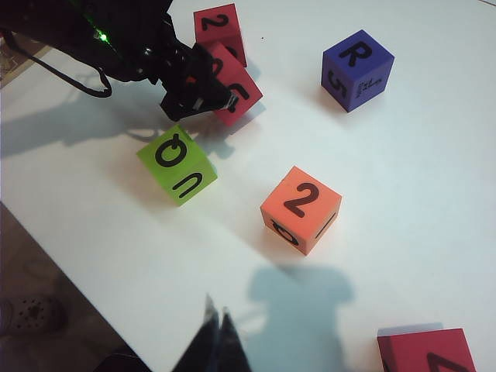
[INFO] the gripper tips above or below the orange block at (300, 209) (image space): Below
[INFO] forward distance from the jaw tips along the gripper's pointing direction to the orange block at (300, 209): 18.2 cm
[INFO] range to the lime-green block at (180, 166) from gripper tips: 25.0 cm
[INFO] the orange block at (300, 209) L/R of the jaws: Right
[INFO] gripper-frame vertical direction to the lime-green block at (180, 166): Down
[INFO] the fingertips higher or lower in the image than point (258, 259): Lower
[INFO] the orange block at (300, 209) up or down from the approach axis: Down
